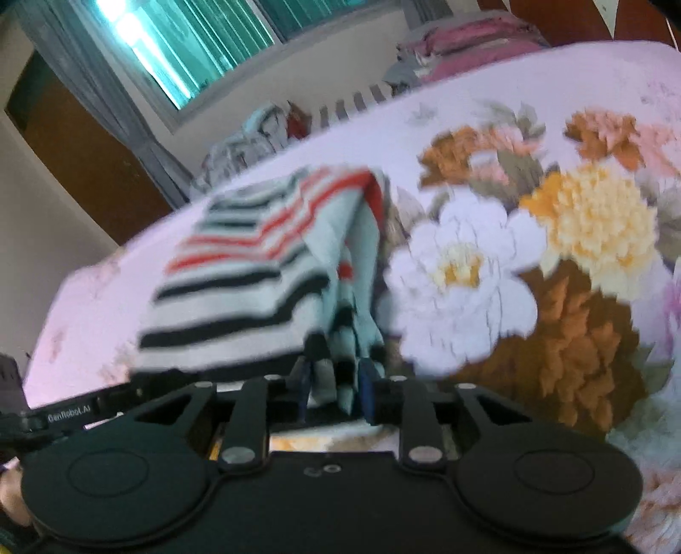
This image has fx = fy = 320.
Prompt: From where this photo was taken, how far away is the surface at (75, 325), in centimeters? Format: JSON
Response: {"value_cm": 56.1}

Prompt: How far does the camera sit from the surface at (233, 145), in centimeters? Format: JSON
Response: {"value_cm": 128.6}

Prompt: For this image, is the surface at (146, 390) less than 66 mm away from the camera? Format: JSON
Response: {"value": false}

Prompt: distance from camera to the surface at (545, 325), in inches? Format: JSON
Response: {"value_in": 6.0}

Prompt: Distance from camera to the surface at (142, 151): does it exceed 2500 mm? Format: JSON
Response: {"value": false}

